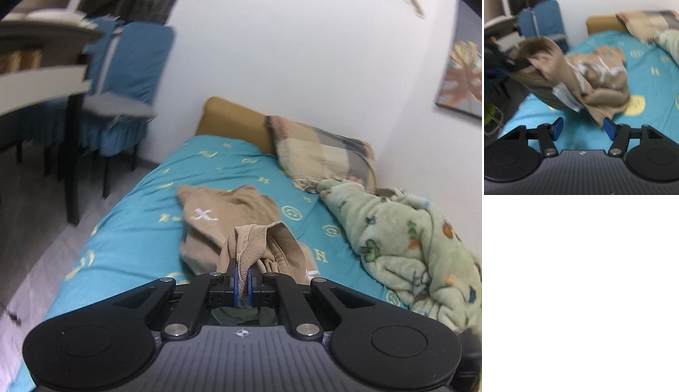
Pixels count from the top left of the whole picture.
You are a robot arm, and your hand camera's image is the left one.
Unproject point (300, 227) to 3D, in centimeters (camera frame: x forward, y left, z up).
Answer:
(63.6, -16.7, -5.1)

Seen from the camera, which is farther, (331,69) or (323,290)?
(331,69)

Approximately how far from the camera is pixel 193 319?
0.07 metres

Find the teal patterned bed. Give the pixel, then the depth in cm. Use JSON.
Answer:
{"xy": [135, 229], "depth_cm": 38.9}

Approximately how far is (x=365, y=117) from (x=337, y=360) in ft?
4.87

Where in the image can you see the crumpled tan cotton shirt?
(229, 223)

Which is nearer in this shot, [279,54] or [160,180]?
[160,180]

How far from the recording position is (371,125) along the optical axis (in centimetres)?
119.4

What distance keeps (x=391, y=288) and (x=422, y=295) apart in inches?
4.34

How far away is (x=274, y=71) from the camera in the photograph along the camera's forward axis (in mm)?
1070

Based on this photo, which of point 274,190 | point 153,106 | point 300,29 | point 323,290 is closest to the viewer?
point 323,290

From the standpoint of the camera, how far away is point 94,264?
0.30m

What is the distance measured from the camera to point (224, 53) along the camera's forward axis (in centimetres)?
102.2

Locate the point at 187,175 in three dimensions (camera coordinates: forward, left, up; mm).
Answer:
(626, 157, 99)

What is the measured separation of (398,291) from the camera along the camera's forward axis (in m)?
0.53

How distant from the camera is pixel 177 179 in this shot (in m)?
0.59

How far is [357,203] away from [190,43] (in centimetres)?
119.3

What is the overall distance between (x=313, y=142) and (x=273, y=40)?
0.64m

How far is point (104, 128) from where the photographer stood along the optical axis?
31.18 inches
